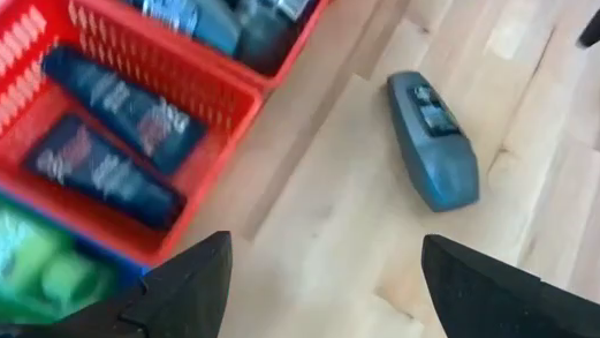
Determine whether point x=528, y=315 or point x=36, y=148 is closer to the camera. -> point x=528, y=315
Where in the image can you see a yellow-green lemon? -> no yellow-green lemon visible
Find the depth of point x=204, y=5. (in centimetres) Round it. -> 22cm
